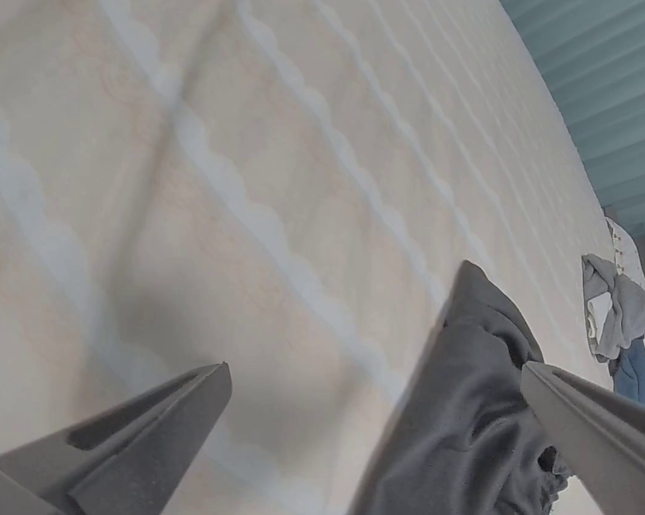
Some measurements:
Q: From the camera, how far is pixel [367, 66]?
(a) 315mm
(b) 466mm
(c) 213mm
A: (c) 213mm
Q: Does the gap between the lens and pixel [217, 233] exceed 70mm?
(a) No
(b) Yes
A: (b) Yes
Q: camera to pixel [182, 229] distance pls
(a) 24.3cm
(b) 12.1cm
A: (b) 12.1cm
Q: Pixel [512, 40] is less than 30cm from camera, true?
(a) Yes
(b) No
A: (b) No
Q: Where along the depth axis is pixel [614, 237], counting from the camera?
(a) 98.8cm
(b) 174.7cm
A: (a) 98.8cm
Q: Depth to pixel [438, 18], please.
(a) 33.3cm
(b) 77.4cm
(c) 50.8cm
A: (a) 33.3cm
